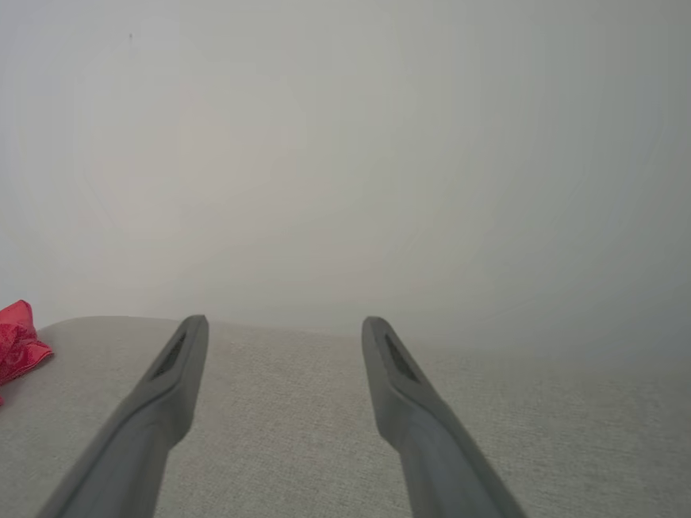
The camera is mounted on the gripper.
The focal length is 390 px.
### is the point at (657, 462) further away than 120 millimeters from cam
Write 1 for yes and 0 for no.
1

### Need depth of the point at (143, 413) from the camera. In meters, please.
The z-distance from the camera to the point at (143, 413) is 0.069 meters.

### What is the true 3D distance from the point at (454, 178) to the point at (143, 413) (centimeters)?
The distance of the point at (454, 178) from the point at (143, 413) is about 41.0 centimeters.

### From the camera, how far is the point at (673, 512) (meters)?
Seen from the camera, the point at (673, 512) lies at a depth of 0.198 meters.

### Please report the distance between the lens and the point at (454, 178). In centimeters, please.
From where the picture was taken, the point at (454, 178) is about 43.3 centimeters away.

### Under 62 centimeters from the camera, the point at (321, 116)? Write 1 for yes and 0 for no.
1

